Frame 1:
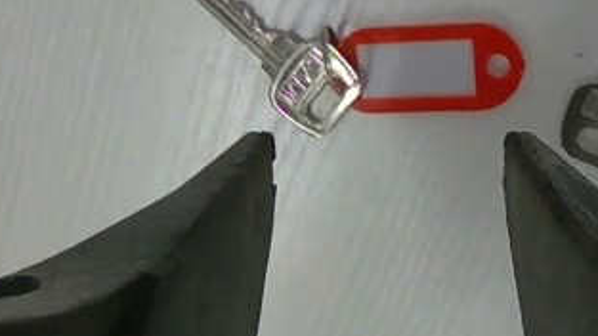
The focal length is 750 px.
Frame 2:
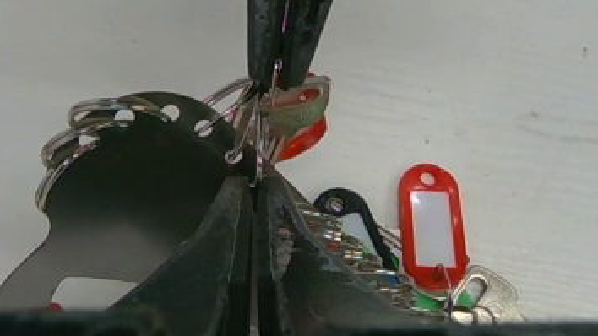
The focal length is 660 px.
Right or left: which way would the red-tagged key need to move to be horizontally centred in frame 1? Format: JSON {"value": "left"}
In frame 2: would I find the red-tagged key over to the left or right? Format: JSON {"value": "right"}
